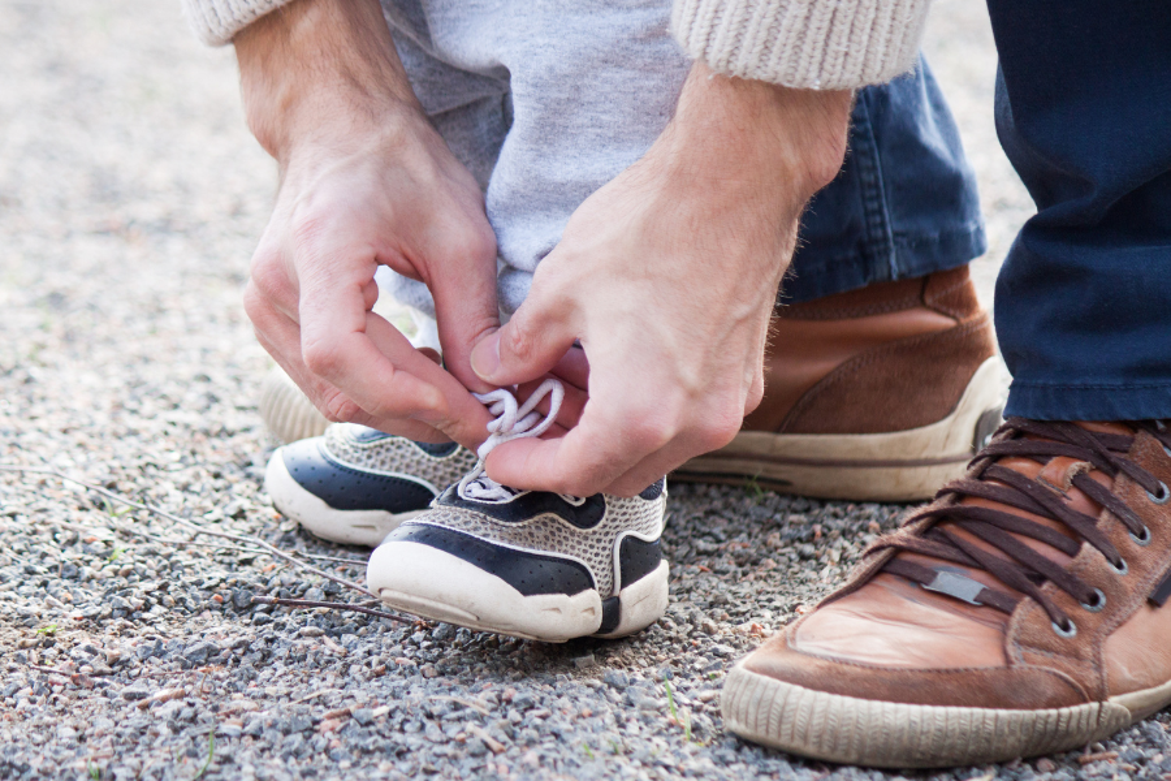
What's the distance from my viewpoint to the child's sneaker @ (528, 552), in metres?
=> 0.635 m
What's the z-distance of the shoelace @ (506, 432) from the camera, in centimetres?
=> 63.5 cm
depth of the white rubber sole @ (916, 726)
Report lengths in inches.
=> 22.5 in
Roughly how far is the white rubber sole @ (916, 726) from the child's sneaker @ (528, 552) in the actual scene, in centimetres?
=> 16.5 cm
